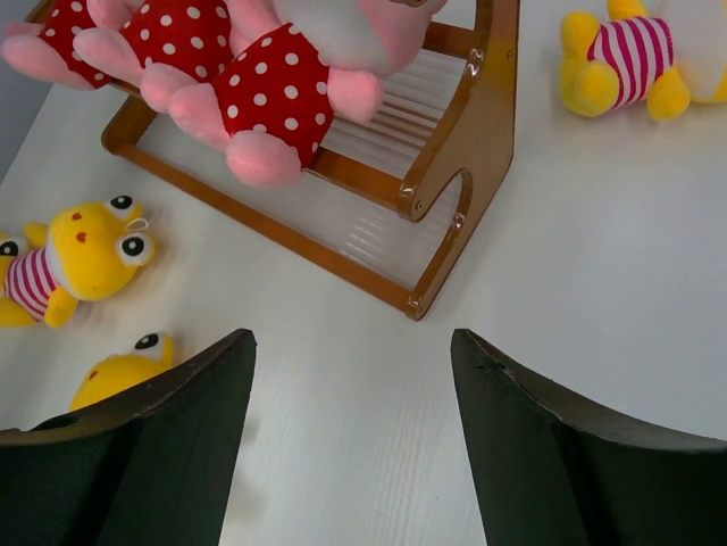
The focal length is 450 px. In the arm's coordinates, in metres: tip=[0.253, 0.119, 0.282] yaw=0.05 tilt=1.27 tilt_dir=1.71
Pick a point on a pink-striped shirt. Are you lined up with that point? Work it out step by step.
Pink-striped shirt: pixel (637, 48)
Going straight down, the gripper lands at: (443, 411)
Gap right in the picture ~ 0.193 m
Gap up in the picture ~ 0.283 m
Picture right, in the arm's axes = (cos(yaw), sin(yaw)) = (cos(0.05), sin(0.05)) = (0.999, 0.050)
Picture up, in the arm's axes = (-sin(yaw), cos(yaw)) = (-0.050, 0.999)
Move = gap right * picture right + gap up * picture up = 0.193 * (0.999, 0.050) + 0.283 * (-0.050, 0.999) = (0.179, 0.292) m
Target = tip + move = (0.253, 0.119) + (0.179, 0.292) = (0.432, 0.411) m
Distance to move = sqrt(0.179**2 + 0.292**2) = 0.342 m
Lined up (within 0.02 m)? 0.342 >= 0.02, so no
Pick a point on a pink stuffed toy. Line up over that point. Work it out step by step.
Pink stuffed toy: pixel (319, 61)
Going straight down, the gripper lands at: (443, 411)
Gap right in the picture ~ -0.039 m
Gap up in the picture ~ 0.189 m
Picture right, in the arm's axes = (cos(yaw), sin(yaw)) = (cos(0.05), sin(0.05)) = (0.999, 0.050)
Picture up, in the arm's axes = (-sin(yaw), cos(yaw)) = (-0.050, 0.999)
Move = gap right * picture right + gap up * picture up = -0.039 * (0.999, 0.050) + 0.189 * (-0.050, 0.999) = (-0.048, 0.187) m
Target = tip + move = (0.253, 0.119) + (-0.048, 0.187) = (0.205, 0.306) m
Distance to move = sqrt((-0.048)**2 + 0.187**2) = 0.193 m
Already lined up (within 0.02 m)? 0.193 >= 0.02, so no
